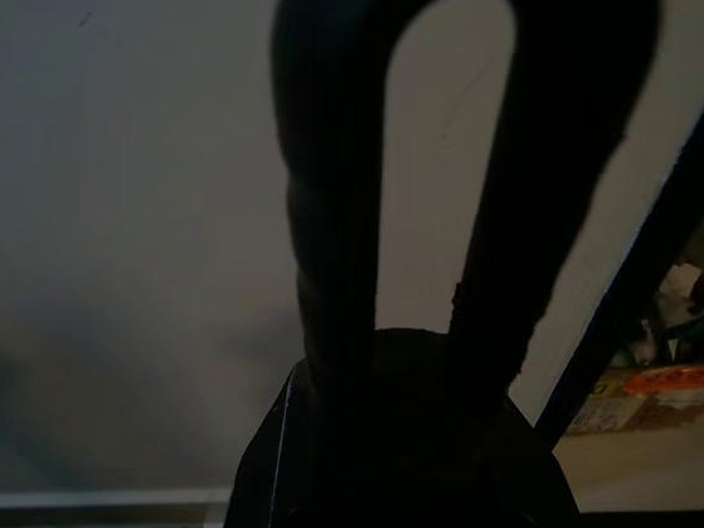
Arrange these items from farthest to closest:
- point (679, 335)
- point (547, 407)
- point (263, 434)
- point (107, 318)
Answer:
1. point (679, 335)
2. point (547, 407)
3. point (107, 318)
4. point (263, 434)

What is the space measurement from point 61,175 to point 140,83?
80mm

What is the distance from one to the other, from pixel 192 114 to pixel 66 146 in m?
0.075

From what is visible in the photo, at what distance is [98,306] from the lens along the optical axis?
0.364 meters

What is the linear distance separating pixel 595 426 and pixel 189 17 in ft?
2.476

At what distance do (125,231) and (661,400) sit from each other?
0.723 m

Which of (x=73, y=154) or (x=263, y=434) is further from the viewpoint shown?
(x=73, y=154)

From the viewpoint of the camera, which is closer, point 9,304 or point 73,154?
point 73,154

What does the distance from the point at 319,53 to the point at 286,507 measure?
0.203 feet

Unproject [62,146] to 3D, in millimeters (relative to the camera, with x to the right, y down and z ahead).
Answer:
(-158, -64, 274)

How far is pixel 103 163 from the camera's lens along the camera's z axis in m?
0.282

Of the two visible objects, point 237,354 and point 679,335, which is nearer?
point 237,354

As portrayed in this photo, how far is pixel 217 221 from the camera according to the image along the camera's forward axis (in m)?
0.314

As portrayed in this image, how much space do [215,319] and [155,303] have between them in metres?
0.044

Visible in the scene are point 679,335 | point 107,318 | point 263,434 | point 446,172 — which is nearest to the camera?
point 263,434

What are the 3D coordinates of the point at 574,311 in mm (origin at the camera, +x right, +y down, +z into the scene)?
(168, 36, 392)

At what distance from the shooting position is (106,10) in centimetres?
22.8

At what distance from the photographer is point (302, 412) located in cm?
7.0

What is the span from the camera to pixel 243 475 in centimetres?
6.8

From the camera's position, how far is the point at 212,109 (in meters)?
0.262

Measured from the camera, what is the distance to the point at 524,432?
3.00 inches

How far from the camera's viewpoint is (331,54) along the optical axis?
0.241 ft

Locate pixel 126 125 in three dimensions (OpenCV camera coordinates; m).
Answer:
(-0.119, -0.073, 0.267)
